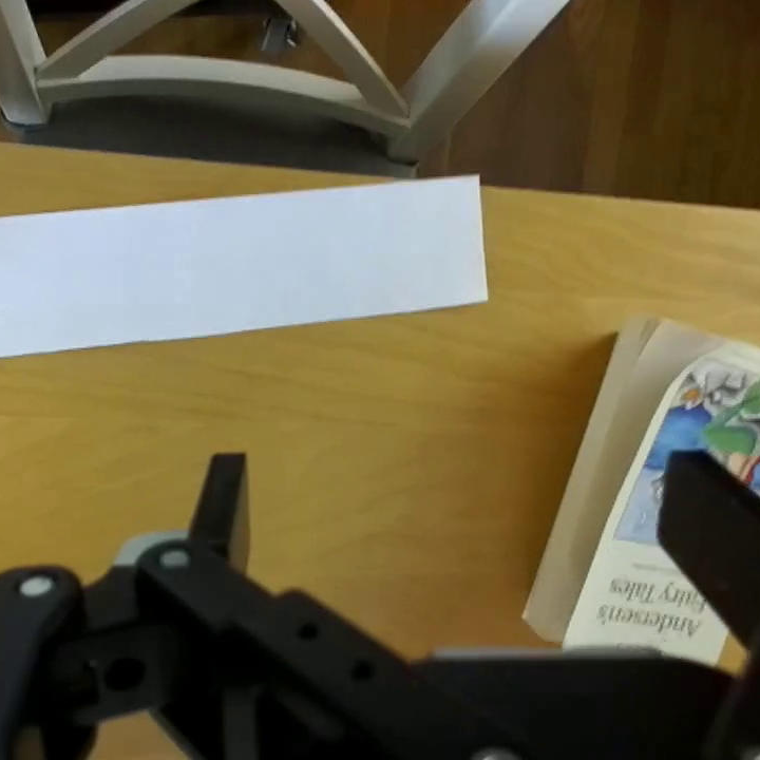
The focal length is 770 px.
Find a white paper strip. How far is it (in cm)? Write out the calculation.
Pixel: (110, 269)
Edges: (50, 213), (62, 351)
Size in the image = sqrt((62 - 50)**2 + (351 - 213)**2) = 139 px
True size ~ 7.4 cm
Depth = focal length * true size / size in the image = 770 * 7.4 / 139 = 41.0 cm
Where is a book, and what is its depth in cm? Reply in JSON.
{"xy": [630, 553], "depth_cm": 45.0}
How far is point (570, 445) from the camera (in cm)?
49.4
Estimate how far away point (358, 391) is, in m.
0.463
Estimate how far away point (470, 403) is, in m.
0.477
